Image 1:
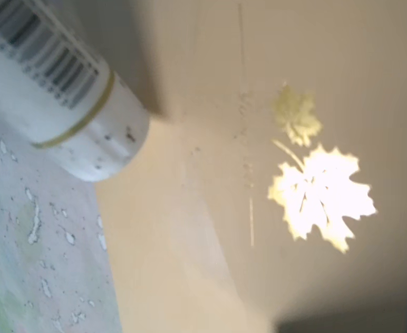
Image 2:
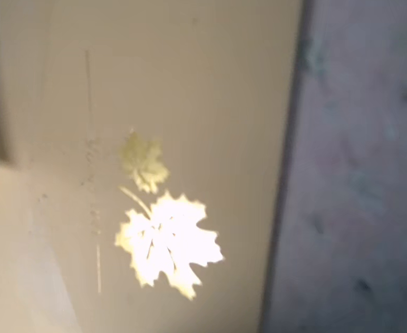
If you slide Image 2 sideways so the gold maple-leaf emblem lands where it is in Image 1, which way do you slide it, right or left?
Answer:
right
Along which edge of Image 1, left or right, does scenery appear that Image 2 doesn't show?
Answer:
left
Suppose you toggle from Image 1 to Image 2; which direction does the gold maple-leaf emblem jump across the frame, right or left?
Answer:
left
